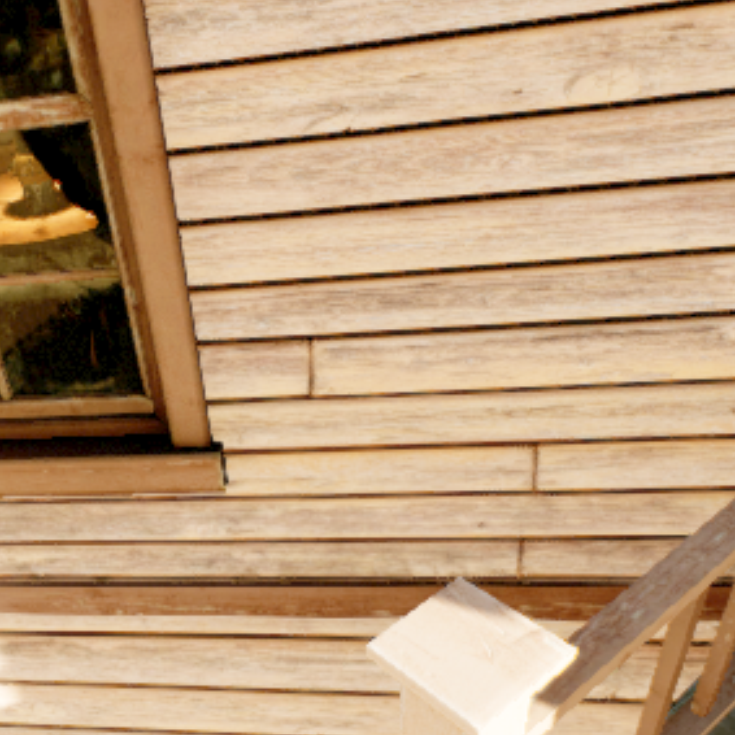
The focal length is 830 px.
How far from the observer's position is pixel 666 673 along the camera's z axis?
5.32 feet

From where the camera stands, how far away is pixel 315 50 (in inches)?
70.5

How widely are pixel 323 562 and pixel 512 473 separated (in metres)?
0.60

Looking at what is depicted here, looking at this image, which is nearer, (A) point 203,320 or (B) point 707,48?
(B) point 707,48

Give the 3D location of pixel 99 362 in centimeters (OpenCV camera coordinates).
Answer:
(-82, -1, 247)

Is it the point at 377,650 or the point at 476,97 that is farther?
the point at 476,97

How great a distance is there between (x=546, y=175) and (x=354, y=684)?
173 centimetres

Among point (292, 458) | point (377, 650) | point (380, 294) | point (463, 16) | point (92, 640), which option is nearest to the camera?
point (377, 650)

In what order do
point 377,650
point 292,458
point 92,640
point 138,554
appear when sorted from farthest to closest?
point 92,640 → point 138,554 → point 292,458 → point 377,650

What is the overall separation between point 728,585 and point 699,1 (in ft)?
4.96

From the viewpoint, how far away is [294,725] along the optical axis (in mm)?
2890

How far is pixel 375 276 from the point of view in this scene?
6.67 feet

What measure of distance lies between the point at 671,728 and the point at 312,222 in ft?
4.51

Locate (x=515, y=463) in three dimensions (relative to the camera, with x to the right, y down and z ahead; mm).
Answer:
(368, 270, 2312)

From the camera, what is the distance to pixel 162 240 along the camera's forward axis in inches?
76.2

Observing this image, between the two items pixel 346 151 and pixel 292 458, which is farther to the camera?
pixel 292 458

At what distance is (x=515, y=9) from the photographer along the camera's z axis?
1.78 meters

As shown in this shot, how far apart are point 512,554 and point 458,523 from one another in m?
0.20

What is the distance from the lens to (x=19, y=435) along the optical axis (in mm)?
2279

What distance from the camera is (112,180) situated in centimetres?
194

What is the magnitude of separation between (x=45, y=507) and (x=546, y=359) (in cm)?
146

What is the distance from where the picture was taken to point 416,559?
248 centimetres

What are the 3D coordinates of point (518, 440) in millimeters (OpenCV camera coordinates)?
(366, 205, 2273)
